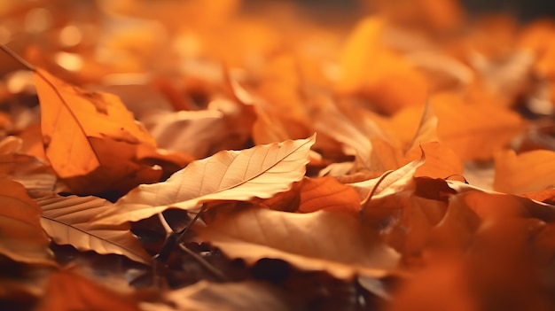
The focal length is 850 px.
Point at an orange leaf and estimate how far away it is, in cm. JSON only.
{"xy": [301, 240], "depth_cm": 29.3}
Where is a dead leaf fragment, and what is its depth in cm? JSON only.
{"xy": [218, 181], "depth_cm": 32.7}
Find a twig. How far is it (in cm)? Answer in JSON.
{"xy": [204, 263], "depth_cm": 30.7}
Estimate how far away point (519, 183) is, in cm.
36.8
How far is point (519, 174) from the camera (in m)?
0.370
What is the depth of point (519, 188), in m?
0.367
